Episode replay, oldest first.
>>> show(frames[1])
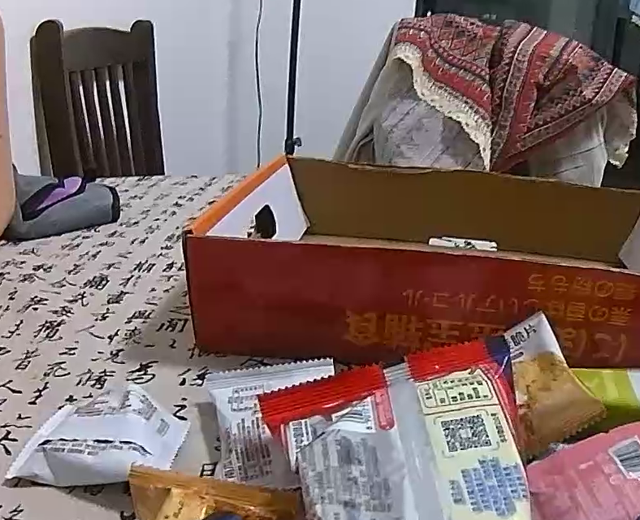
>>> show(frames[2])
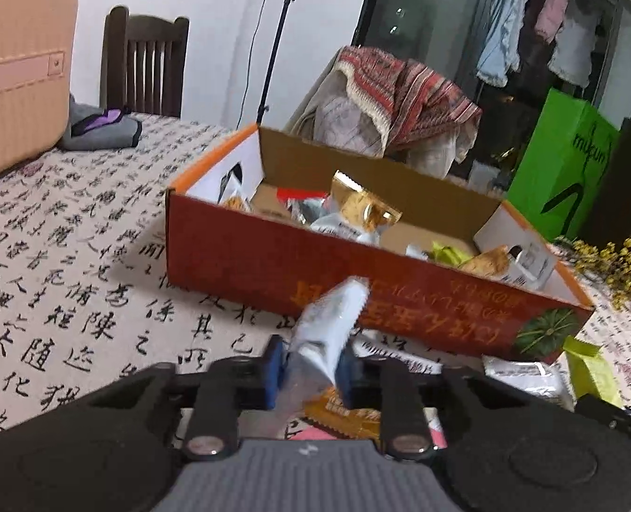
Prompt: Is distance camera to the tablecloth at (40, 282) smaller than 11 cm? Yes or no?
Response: no

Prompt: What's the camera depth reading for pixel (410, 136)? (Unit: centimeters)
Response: about 106.6 cm

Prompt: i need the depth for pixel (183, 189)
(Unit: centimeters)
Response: about 21.1 cm

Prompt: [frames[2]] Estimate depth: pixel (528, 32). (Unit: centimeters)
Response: about 195.6 cm

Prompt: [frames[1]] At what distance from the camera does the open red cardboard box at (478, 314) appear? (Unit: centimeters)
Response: about 30.9 cm

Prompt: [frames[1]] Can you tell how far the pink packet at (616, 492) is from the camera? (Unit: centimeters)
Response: about 18.7 cm

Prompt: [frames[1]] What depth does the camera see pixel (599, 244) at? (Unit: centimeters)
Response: about 50.5 cm

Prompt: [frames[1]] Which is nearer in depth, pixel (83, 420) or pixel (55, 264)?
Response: pixel (83, 420)

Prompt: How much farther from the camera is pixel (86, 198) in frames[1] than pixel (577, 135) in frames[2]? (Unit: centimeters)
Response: 19.5 cm

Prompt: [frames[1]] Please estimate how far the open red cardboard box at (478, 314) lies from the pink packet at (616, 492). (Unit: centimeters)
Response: about 13.5 cm

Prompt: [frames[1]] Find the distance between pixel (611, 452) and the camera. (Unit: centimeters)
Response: about 20.6 cm

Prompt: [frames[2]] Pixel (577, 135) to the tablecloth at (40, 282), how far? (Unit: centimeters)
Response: about 72.3 cm

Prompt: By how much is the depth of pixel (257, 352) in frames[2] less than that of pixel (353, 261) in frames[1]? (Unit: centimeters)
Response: 10.3 cm

